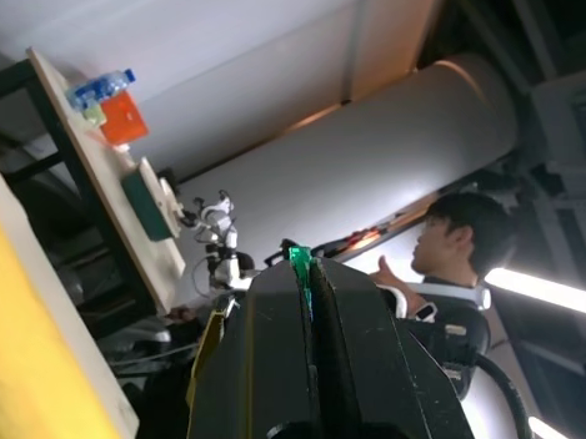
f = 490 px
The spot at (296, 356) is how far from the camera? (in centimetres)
6.5

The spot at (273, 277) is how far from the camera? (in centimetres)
8.3

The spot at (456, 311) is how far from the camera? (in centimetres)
103.3

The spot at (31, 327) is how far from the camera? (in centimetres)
44.7

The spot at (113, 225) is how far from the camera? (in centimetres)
118.7

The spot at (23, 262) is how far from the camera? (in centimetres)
52.2

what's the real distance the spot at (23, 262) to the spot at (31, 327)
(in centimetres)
10.6

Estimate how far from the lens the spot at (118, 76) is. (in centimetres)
130.8

